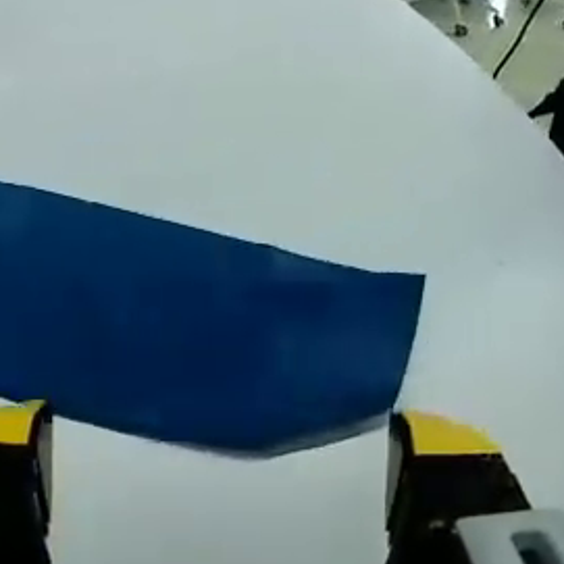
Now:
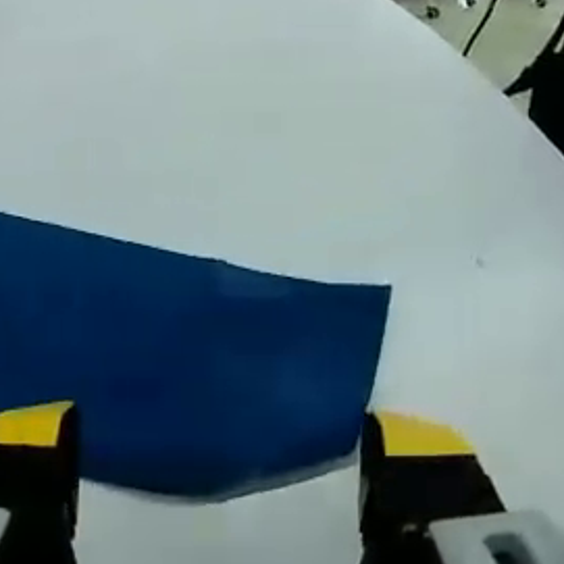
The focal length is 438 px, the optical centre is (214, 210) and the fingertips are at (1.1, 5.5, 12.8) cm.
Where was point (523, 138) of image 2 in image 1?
[545, 159]
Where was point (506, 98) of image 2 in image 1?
[530, 120]
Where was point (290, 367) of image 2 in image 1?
[333, 341]
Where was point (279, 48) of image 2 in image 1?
[320, 58]
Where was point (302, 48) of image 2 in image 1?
[342, 60]
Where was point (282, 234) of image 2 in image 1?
[326, 226]
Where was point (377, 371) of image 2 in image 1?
[410, 351]
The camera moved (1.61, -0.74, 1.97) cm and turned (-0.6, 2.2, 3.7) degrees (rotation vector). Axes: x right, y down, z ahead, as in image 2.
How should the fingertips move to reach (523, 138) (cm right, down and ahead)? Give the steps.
In image 1: (545, 159)
Lens distortion: too large to triangulate
Estimated depth ~ 19.9 cm
Right of the camera ~ 17.3 cm
Down from the camera ~ -4.1 cm
Offset = (right, down, depth) - fingertips = (17.3, -4.1, 19.9) - (1.1, 5.5, 12.8) = (16.2, -9.6, 7.1) cm
Would closing now pinch that exact spot? no
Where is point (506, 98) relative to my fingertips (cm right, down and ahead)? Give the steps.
In image 1: (530, 120)
Lens distortion: too large to triangulate
Estimated depth ~ 22.3 cm
Right of the camera ~ 18.2 cm
Down from the camera ~ -7.0 cm
Offset = (right, down, depth) - fingertips = (18.2, -7.0, 22.3) - (1.1, 5.5, 12.8) = (17.1, -12.5, 9.5) cm
Would closing now pinch that exact spot? no
